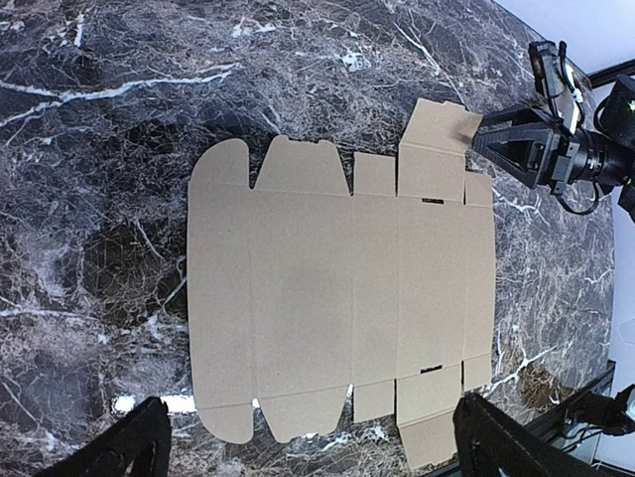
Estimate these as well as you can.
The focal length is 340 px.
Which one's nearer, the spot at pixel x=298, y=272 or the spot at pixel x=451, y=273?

spot at pixel x=298, y=272

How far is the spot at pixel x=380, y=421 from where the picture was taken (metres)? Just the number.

0.303

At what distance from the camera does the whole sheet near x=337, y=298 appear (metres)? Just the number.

0.292

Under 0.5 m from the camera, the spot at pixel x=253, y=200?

Yep.

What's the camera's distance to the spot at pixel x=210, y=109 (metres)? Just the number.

0.259

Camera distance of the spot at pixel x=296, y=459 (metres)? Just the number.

0.269

